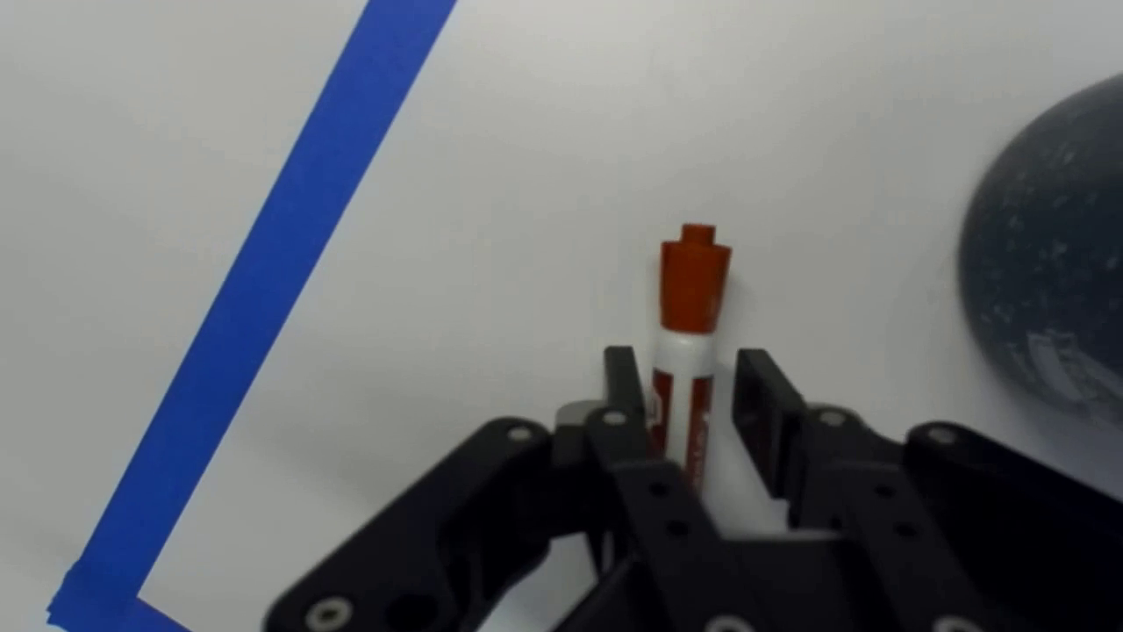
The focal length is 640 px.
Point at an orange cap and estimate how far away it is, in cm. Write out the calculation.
Pixel: (696, 260)
Opposite edges: (693, 332), (697, 225)
Apparent size = sqrt((697 - 693)**2 + (332 - 225)**2) = 107 px
True size ~ 2.8 cm
Distance = focal length * true size / apparent size = 640 * 2.8 / 107 = 16.7 cm
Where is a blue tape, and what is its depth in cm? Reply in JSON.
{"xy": [88, 586], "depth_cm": 21.9}
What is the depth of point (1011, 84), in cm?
17.4
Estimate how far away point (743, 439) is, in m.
0.16
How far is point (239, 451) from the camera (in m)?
0.21
